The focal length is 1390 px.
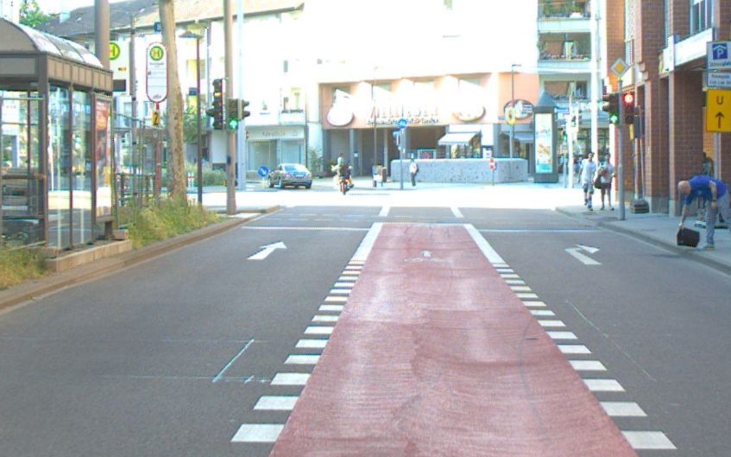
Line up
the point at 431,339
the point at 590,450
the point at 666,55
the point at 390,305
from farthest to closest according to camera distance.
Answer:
the point at 666,55
the point at 390,305
the point at 431,339
the point at 590,450

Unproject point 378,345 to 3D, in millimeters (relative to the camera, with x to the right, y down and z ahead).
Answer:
(113, 942, 11899)

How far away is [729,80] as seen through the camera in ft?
97.0

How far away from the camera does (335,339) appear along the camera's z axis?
12.2 meters

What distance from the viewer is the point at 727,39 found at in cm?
3150

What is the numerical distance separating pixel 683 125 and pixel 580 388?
27541mm

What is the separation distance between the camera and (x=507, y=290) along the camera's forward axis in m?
17.1

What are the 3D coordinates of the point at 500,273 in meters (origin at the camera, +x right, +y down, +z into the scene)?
(1.89, 0.61, 19.57)

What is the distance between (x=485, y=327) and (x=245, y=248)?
12.0 metres

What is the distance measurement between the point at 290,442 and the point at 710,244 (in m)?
17.4

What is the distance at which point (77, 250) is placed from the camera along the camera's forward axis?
1951 cm

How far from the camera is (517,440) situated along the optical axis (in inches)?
309

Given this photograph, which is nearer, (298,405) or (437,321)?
(298,405)

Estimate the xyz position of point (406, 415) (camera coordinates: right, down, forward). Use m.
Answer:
(0.25, 1.09, 8.60)

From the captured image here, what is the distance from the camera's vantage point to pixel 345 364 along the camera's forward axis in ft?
34.8

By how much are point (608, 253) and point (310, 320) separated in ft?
38.3

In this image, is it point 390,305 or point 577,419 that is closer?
point 577,419

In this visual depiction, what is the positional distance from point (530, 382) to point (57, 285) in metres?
8.31

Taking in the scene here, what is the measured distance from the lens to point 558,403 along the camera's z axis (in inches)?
355

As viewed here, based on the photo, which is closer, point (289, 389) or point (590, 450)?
point (590, 450)

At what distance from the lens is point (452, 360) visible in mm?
10884

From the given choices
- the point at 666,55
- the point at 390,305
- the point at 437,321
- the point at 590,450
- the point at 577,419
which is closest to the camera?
the point at 590,450

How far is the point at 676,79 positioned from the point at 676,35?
1.40 m
